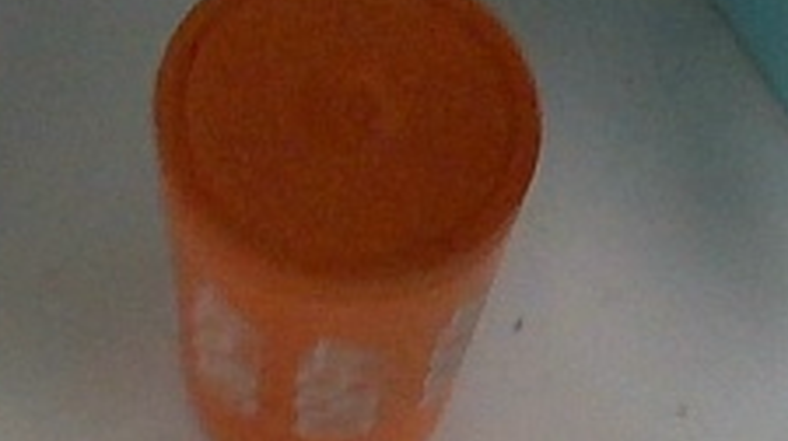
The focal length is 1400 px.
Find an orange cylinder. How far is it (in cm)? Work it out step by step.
Location: (344, 103)
Edge pixels: (169, 218), (513, 218)
Size in pixels = 513 - 169 = 344 px
True size ≈ 4.0 cm
Depth = focal length · true size / size in pixels = 1400 · 4.0 / 344 = 16.3 cm
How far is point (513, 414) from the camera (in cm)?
24.4
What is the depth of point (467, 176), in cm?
16.4
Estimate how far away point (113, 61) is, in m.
0.251
